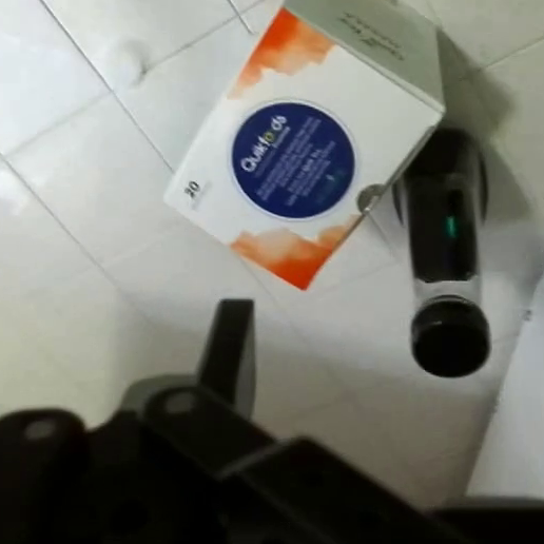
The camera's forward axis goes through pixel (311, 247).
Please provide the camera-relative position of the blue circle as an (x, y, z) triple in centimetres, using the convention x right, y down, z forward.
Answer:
(-1.1, -5.2, 39.6)
